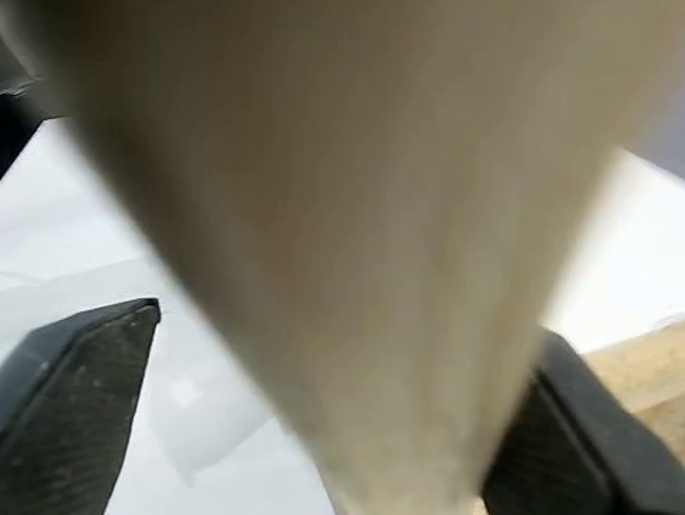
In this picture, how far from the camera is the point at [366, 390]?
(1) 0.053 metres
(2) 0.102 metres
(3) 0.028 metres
1
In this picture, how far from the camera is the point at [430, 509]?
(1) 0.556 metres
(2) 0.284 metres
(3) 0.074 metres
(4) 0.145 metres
3
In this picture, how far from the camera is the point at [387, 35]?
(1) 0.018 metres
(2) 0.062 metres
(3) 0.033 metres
3
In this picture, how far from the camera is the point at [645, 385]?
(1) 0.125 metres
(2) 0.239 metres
1
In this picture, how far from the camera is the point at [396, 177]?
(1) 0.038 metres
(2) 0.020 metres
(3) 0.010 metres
1
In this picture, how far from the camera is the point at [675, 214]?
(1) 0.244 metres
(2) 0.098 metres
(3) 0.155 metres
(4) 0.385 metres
4
